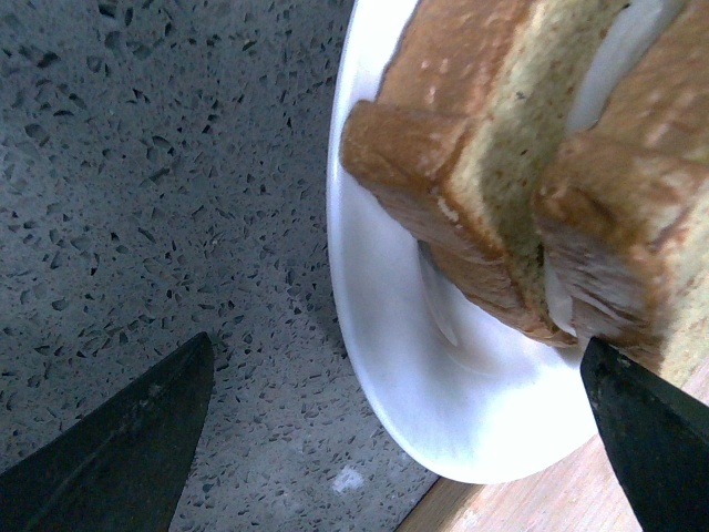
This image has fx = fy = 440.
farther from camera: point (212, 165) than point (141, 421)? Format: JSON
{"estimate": true}
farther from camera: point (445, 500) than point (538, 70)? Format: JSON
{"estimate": true}
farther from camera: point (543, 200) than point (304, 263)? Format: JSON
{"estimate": false}
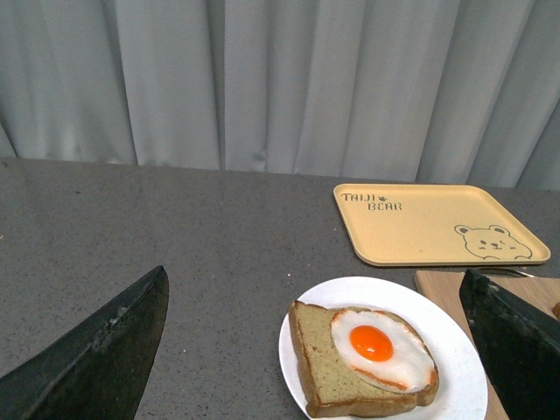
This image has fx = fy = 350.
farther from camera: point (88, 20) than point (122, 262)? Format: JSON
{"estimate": true}
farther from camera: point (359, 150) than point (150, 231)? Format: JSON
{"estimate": true}
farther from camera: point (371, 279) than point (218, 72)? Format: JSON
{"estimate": false}
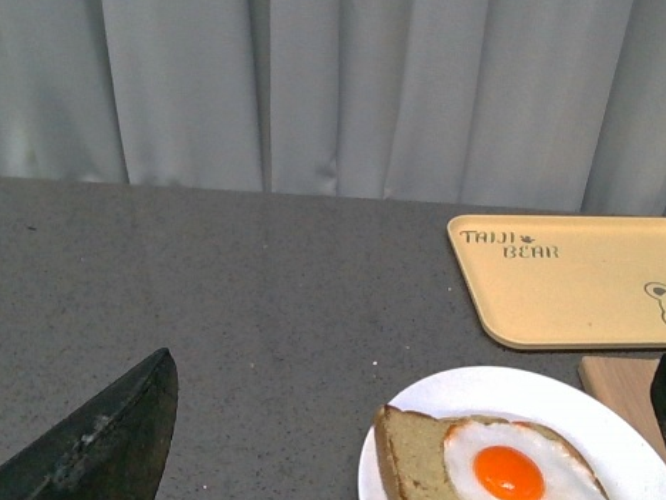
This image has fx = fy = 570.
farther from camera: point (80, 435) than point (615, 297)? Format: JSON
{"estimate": false}
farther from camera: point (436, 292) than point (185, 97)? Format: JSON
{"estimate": false}
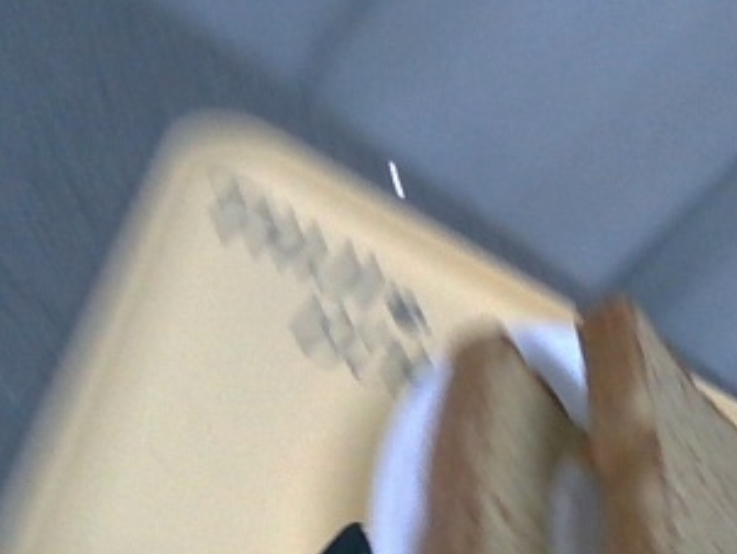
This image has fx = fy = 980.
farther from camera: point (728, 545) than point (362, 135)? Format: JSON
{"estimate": false}
